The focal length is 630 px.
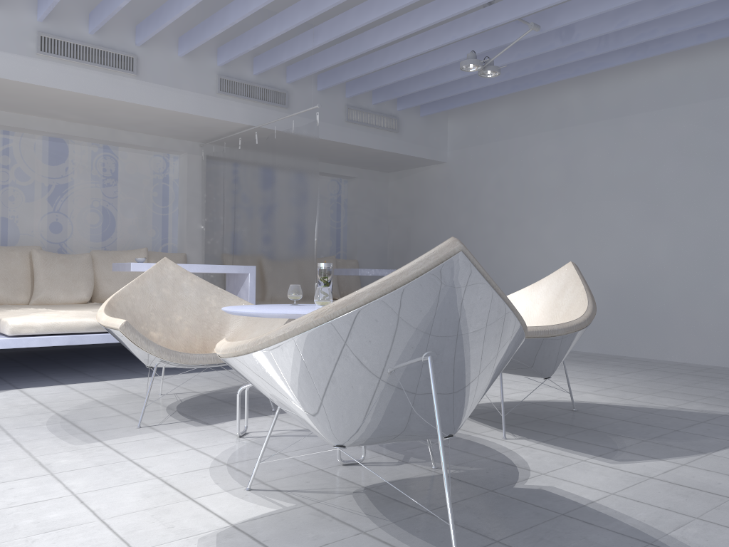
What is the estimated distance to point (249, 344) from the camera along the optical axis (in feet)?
5.19

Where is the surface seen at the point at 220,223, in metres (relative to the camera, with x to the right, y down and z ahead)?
(-1.37, -0.48, 6.02)

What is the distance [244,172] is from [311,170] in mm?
1013

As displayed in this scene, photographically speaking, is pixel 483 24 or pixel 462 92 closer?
pixel 483 24

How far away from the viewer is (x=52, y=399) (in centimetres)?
332

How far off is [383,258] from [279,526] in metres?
6.38

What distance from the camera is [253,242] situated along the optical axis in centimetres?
555

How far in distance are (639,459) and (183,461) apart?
65.6 inches

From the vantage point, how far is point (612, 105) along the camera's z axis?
18.8 feet

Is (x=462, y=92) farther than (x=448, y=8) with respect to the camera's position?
Yes

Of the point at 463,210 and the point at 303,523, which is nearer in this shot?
the point at 303,523

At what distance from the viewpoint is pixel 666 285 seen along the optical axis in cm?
533

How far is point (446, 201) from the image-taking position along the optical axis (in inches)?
286

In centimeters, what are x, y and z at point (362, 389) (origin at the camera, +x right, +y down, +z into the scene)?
(0, 29, 158)

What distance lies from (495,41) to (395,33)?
0.80 m

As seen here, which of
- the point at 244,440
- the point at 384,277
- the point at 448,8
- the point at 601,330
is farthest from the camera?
the point at 601,330

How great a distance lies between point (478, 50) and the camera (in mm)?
5005

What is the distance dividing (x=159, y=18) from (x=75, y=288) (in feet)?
7.65

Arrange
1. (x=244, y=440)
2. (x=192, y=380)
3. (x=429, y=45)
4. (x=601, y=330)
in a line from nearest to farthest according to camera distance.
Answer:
(x=244, y=440) → (x=192, y=380) → (x=429, y=45) → (x=601, y=330)

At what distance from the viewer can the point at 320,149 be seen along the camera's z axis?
660 centimetres

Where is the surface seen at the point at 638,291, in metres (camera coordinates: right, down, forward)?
(2.40, 0.16, 5.51)

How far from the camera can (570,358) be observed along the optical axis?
17.6ft

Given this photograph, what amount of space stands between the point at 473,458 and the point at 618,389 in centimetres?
190
